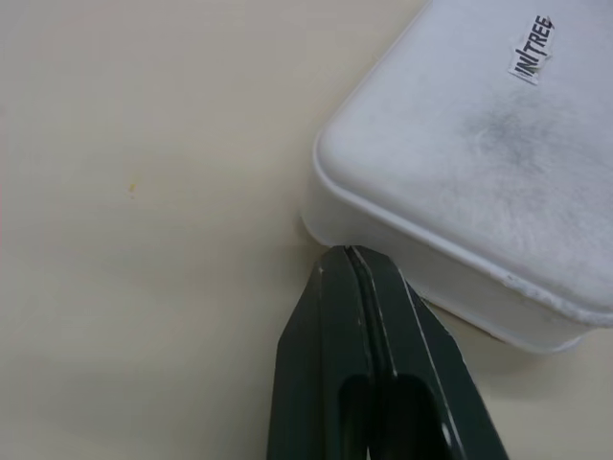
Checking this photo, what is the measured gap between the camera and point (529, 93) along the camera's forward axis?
0.347ft

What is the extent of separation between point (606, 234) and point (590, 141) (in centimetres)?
3.1

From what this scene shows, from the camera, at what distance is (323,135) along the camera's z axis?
8.8 cm

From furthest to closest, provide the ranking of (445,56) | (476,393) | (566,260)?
(445,56) > (566,260) > (476,393)

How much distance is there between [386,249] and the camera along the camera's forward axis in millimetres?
88

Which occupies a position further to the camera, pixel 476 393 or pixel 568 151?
pixel 568 151

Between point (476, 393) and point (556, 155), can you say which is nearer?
point (476, 393)

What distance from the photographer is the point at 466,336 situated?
0.101 metres

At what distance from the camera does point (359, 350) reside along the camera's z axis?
5.8 centimetres

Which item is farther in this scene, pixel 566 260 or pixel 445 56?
pixel 445 56

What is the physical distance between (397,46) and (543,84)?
44 millimetres

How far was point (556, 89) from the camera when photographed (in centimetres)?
10.8

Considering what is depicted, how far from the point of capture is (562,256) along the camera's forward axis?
0.078 metres

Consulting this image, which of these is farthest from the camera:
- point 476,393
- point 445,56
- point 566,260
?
point 445,56

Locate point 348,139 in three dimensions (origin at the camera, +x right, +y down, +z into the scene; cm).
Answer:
(1.0, -2.1, 8.6)

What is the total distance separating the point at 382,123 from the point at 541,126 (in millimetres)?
45

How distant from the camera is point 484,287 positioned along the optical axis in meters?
0.081

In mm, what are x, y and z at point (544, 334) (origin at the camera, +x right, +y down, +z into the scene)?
(54, 24, 85)

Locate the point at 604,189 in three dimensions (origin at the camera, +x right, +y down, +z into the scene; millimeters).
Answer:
(72, -10, 90)

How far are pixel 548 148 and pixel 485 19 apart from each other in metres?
0.057

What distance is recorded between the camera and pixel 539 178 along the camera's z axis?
0.089m

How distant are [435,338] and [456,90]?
0.071 m

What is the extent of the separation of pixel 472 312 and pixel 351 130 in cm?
5.3
